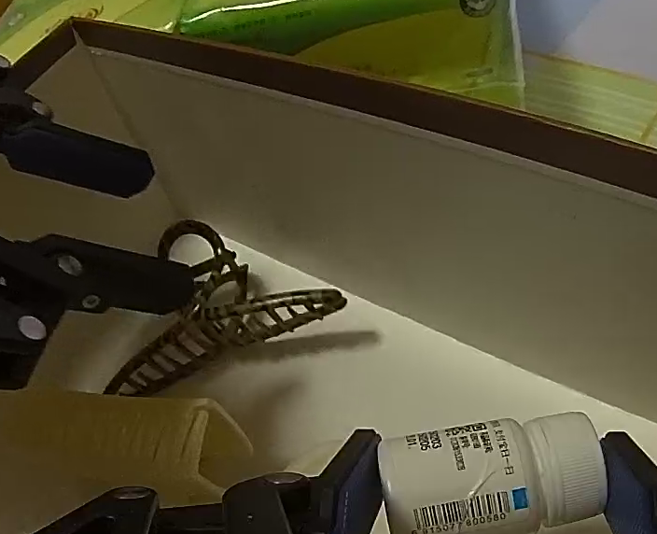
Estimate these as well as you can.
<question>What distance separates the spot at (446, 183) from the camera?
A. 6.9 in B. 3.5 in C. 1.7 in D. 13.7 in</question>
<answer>A</answer>
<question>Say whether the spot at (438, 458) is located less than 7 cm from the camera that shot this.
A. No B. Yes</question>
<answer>A</answer>
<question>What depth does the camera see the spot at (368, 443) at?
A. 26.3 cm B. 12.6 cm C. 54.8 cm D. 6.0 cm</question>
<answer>B</answer>
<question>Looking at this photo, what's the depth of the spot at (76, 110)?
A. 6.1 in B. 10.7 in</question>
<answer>B</answer>
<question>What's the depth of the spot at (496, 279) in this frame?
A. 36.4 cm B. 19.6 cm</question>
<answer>B</answer>
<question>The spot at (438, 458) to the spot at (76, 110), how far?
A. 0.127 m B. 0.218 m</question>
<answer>B</answer>
